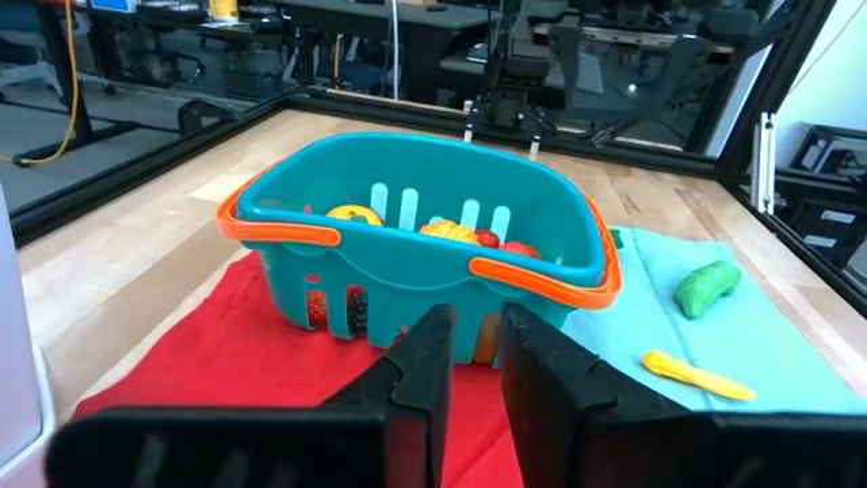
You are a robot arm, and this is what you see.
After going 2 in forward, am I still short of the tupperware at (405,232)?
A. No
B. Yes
B.
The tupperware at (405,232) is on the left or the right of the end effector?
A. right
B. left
B.
